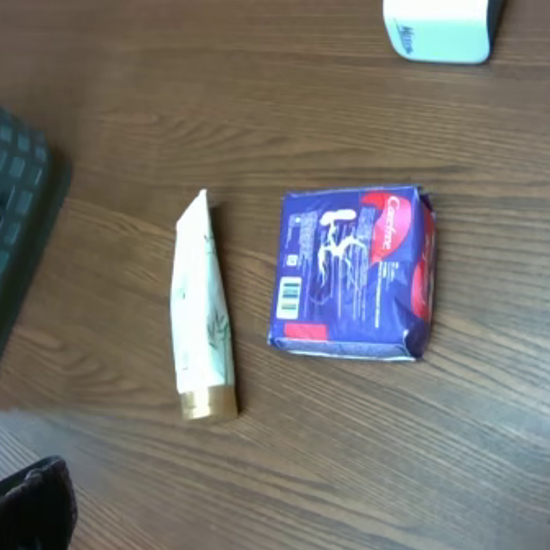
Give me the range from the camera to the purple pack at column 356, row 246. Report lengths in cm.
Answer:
~39.7 cm
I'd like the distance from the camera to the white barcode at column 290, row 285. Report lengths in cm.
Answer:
~42.3 cm
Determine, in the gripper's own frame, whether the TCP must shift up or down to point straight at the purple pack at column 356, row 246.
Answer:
Down
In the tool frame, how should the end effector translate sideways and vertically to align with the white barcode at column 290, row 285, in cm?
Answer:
Left 3.2 cm, then down 10.0 cm
